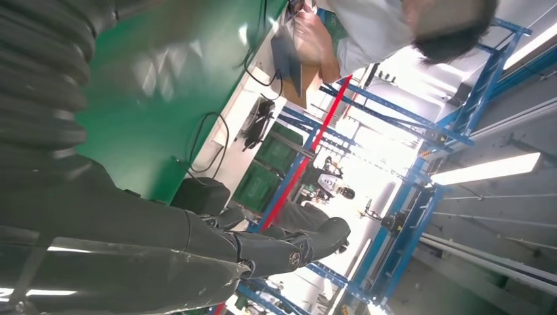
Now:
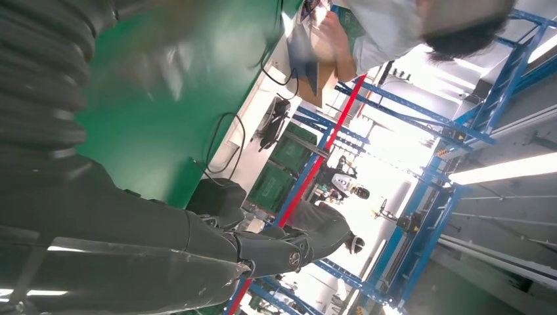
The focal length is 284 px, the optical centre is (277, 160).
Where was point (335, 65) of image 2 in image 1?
[320, 67]
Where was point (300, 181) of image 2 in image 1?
[286, 181]
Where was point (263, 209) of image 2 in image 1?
[249, 209]
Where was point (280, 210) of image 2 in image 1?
[265, 211]
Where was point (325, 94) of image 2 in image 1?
[309, 95]
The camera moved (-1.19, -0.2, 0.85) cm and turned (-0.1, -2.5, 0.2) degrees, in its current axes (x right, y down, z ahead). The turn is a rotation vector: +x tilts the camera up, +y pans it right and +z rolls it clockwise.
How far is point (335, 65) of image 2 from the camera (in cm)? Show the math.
Same point in image 1: (320, 67)
Lens distortion: small
Corrected for the turn = (320, 67) rotated by (0.1, 2.5, -0.2) degrees = (332, 66)
Disparity in x = 332 − 335 = -3 px, too small to triangulate
Estimated depth ≈ 114.6 cm
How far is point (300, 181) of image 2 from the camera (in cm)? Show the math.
Same point in image 1: (286, 181)
Lens distortion: small
Corrected for the turn = (286, 181) rotated by (0.1, 2.5, -0.2) degrees = (299, 180)
Disparity in x = 299 − 300 = -1 px, too small to triangulate
Estimated depth ≈ 257.0 cm
